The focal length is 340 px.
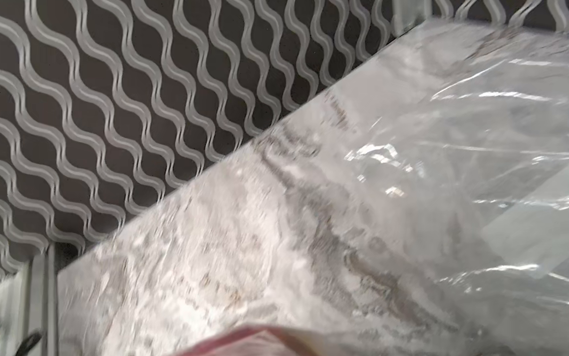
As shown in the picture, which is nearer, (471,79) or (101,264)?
(101,264)

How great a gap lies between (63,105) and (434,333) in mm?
481

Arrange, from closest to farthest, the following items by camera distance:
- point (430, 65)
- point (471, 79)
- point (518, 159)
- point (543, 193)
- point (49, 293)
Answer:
point (543, 193), point (518, 159), point (49, 293), point (471, 79), point (430, 65)

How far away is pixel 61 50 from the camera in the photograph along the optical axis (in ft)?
1.290

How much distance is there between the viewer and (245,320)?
0.324 metres

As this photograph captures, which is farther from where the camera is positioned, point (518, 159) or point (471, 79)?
point (471, 79)

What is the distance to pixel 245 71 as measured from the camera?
55.6 centimetres

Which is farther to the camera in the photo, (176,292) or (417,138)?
(417,138)

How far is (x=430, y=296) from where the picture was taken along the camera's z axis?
1.006ft

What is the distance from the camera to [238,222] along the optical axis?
1.376 ft

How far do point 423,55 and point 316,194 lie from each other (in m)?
0.282

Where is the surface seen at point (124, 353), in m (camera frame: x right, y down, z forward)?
(-0.172, 0.176, 0.327)

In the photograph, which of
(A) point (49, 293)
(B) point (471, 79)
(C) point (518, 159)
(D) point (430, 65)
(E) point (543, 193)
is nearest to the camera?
(E) point (543, 193)

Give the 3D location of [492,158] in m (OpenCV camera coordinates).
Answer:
(0.204, -0.017, 0.392)

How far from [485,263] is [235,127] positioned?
40.0cm

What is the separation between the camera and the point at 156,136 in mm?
511

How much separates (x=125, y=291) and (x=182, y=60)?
0.316m

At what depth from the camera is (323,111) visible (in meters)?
0.533

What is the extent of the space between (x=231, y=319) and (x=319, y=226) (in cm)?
13.4

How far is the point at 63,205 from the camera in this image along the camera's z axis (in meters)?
0.462

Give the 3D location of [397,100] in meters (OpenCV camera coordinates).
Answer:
(0.145, -0.097, 0.503)

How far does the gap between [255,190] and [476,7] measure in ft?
1.451

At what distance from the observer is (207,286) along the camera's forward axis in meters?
0.364
